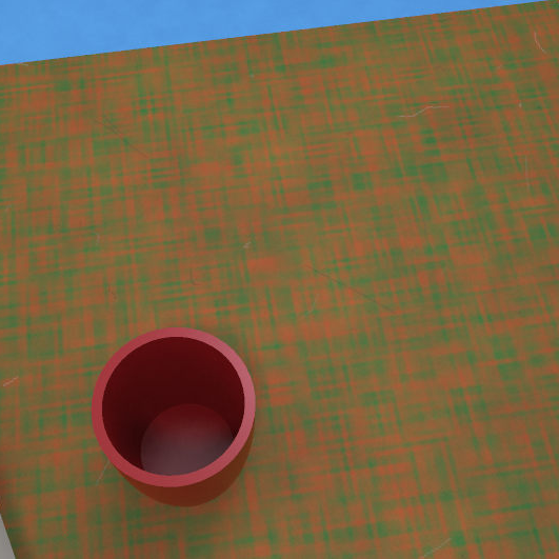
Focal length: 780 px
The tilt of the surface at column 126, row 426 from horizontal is 85 degrees.
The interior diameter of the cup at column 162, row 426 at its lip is 5.2 centimeters.
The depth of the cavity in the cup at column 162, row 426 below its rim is 7.1 centimeters.
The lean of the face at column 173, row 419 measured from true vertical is 90 degrees.
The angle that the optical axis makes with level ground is 64 degrees.
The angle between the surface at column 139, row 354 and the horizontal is 89 degrees.
